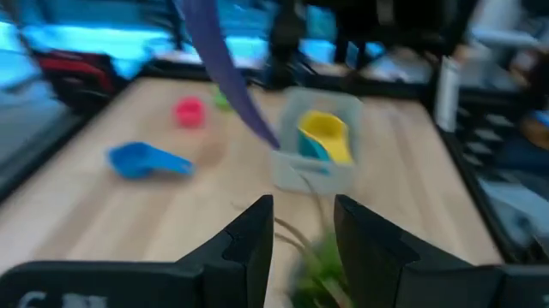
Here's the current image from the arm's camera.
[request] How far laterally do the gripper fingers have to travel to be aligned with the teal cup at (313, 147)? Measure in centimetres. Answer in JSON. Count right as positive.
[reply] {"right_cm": 4.8}
